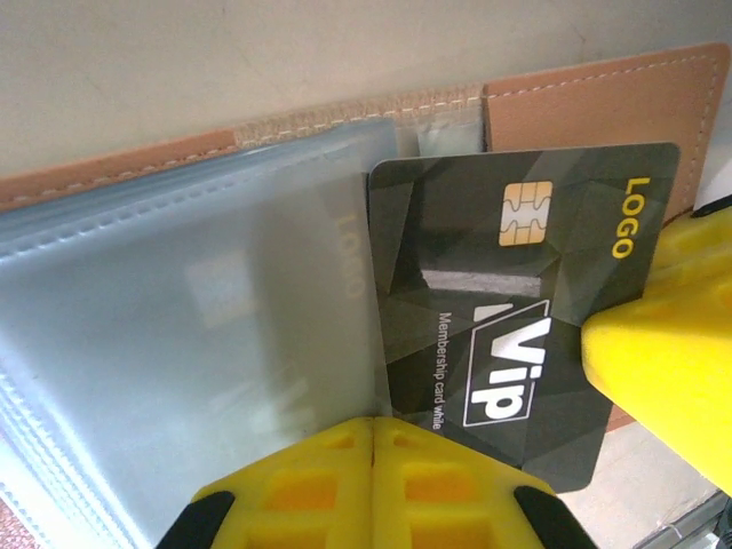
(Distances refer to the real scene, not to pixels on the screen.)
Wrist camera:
the spot at (x=477, y=172) to the spot at (x=366, y=134) dist: 1.9 cm
the spot at (x=471, y=136) range from camera: 8.6 cm
lens-to-spot at (x=414, y=89) distance: 7.8 cm
camera-to-spot at (x=63, y=268) distance: 6.4 cm
the spot at (x=477, y=172) z distance from camera: 7.2 cm
viewer distance to the spot at (x=200, y=501): 6.2 cm
the spot at (x=366, y=134) depth value: 7.5 cm
lens-to-spot at (x=55, y=460) distance: 7.5 cm
